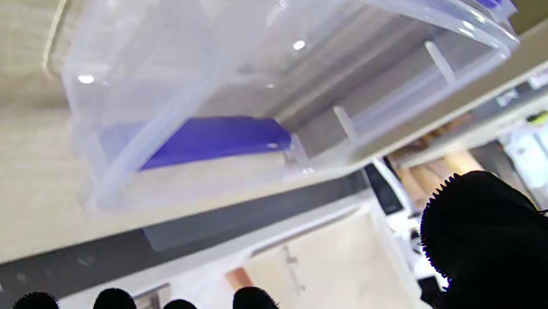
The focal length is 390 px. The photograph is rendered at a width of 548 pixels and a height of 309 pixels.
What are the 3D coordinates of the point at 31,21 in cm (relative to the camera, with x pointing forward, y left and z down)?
(13.8, 9.0, -5.0)

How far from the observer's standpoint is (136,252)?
54.2cm

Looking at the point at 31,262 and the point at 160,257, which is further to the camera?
the point at 160,257

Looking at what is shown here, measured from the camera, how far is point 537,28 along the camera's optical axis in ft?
1.017

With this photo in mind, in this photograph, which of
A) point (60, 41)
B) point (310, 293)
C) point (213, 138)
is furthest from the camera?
point (310, 293)

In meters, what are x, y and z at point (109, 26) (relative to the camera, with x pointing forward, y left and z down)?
(0.154, 0.066, -0.051)

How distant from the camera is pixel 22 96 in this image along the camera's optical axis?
0.170 metres

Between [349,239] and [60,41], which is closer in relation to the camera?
[60,41]

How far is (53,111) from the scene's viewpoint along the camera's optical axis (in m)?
0.193

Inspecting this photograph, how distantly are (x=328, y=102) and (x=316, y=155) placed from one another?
3.9 cm

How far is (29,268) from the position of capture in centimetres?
41.7

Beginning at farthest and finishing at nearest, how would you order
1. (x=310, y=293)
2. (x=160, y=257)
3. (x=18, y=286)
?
(x=310, y=293) → (x=160, y=257) → (x=18, y=286)

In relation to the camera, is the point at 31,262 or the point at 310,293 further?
the point at 310,293

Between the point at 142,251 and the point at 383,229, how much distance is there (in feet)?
2.321

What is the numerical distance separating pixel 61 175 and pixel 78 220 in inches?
5.31

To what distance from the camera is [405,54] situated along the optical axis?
270 millimetres

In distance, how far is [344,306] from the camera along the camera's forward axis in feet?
2.819

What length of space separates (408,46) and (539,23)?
10.6cm

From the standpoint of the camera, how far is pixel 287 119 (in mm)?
311

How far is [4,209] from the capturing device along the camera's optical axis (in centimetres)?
27.0

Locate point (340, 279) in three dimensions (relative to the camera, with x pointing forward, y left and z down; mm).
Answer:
(884, -145, 279)

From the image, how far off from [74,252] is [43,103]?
358 millimetres

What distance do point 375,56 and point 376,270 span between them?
2.660 ft
